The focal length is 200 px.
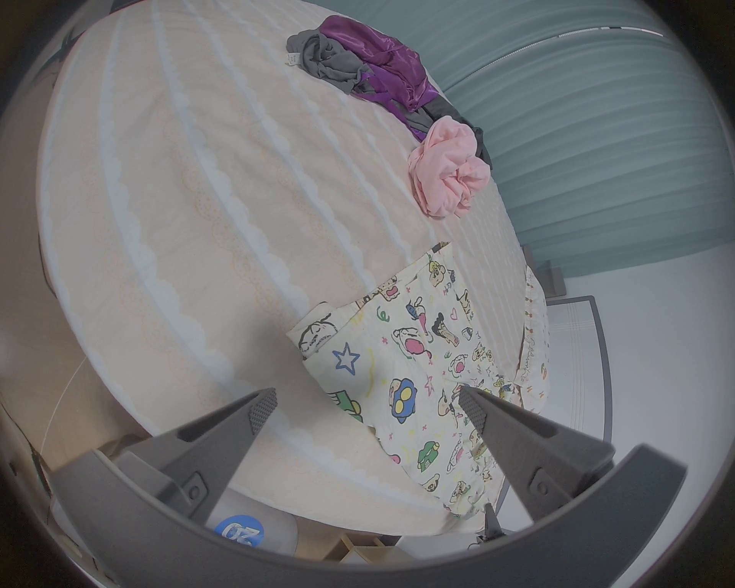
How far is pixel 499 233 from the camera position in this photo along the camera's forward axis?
686 mm

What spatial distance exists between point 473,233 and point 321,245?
0.428 meters

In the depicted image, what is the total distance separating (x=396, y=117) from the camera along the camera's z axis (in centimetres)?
32.5

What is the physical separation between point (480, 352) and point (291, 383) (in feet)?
1.213

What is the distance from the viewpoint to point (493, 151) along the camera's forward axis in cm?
99.8

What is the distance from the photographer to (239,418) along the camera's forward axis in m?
0.060

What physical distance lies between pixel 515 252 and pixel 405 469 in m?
1.073

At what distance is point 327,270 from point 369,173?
0.506ft

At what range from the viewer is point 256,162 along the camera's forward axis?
146 mm

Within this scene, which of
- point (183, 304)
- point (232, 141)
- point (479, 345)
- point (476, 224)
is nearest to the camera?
point (183, 304)

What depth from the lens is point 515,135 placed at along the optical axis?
84.8cm

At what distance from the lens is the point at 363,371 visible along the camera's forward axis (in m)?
0.164

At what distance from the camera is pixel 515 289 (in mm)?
717

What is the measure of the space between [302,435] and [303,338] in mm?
85

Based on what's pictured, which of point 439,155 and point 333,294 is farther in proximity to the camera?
point 439,155

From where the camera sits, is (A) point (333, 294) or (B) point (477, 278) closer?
(A) point (333, 294)

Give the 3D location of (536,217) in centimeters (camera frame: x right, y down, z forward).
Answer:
(123.6, -55.9, 111.0)

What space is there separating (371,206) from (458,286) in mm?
204

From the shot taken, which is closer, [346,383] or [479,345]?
[346,383]

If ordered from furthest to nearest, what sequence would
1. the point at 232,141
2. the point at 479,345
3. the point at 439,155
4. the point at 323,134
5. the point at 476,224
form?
the point at 476,224 > the point at 479,345 > the point at 439,155 > the point at 323,134 > the point at 232,141

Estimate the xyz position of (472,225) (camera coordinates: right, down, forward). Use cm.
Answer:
(27.5, -17.7, 46.1)

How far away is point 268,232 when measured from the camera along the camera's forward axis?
14.8 cm

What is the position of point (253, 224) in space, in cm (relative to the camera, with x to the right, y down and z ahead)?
(-9.0, -5.6, 14.0)
